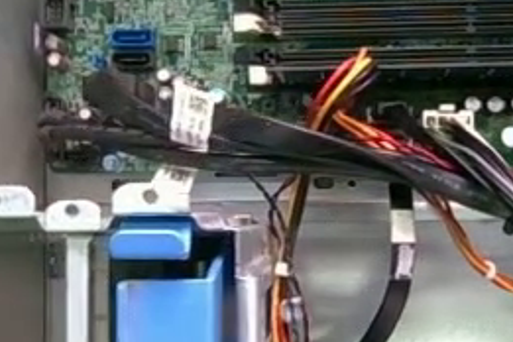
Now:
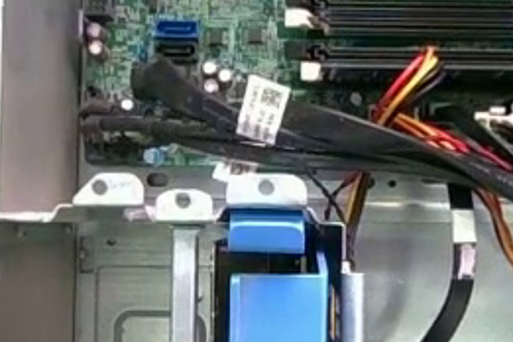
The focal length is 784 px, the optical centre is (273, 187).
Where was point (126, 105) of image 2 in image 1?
[84, 114]
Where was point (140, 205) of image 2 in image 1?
[34, 215]
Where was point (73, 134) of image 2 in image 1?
[36, 144]
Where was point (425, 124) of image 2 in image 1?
[365, 125]
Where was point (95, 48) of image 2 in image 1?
[53, 59]
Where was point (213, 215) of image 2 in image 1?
[102, 224]
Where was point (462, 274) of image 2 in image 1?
[400, 274]
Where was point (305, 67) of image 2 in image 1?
[253, 71]
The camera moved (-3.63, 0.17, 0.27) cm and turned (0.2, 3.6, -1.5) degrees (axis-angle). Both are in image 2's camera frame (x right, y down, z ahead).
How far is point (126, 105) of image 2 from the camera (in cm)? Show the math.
Same point in image 1: (84, 114)
Lens distortion: small
With the camera's turn undone = (84, 114) rotated by (-0.2, -3.6, 1.5) degrees = (33, 110)
Disparity in x = 33 - 126 = -93 px
Pixels from centre = 33 - 273 = -240 px
Depth = (focal length × move right - pixels from centre × move ahead) / disparity = (784 × (-3.63) - (-240) × 0.27) / (-93) = (-2845.92 - (-64.8)) / (-93) = -2781.12 / (-93) = 29.9 cm
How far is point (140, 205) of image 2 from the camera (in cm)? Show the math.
Same point in image 1: (34, 215)
Lens distortion: small
With the camera's turn undone = (34, 215) rotated by (-0.2, -3.6, 1.5) degrees = (-22, 211)
Disparity in x = -22 - 140 = -162 px
Pixels from centre = -22 - 273 = -295 px
Depth = (focal length × move right - pixels from centre × move ahead) / disparity = (784 × (-3.63) - (-295) × 0.27) / (-162) = (-2845.92 - (-79.65)) / (-162) = -2766.27 / (-162) = 17.1 cm
